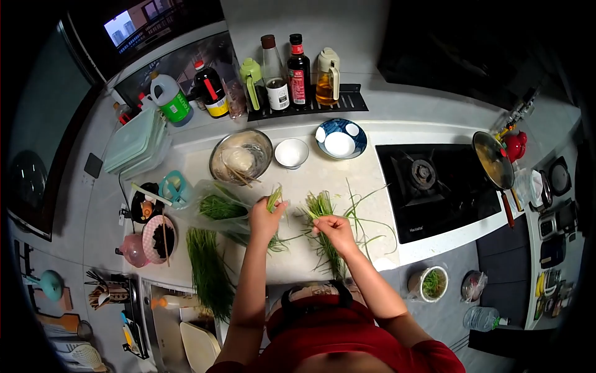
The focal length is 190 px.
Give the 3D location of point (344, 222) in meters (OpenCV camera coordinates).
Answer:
(0.105, 0.078, 0.418)

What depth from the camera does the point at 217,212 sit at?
63.3 centimetres

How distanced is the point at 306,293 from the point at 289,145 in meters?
0.53

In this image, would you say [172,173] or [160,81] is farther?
[172,173]

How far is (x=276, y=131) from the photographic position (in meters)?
0.80

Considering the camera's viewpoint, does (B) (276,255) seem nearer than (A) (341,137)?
Yes

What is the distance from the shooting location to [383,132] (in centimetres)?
79.7

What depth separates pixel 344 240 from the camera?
401 mm

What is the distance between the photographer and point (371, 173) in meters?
0.74

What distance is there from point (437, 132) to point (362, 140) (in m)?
0.48

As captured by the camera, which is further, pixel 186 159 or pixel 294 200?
pixel 186 159

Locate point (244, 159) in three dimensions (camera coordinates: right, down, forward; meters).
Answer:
(-0.217, -0.116, 0.750)

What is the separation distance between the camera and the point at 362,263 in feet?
1.24

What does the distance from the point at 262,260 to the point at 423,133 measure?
3.036 feet

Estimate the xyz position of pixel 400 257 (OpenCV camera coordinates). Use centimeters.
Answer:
(37.1, 25.1, 58.9)

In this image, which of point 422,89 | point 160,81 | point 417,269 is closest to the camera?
point 160,81

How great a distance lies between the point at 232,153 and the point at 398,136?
0.75m

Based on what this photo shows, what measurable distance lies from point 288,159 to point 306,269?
41.6cm

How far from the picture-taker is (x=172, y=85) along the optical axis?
558mm

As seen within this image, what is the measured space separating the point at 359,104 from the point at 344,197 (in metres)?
0.34

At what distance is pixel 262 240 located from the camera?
0.38 metres

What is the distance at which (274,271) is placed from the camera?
2.056 ft

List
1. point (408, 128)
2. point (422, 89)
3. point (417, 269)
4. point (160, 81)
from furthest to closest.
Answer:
point (417, 269), point (408, 128), point (422, 89), point (160, 81)
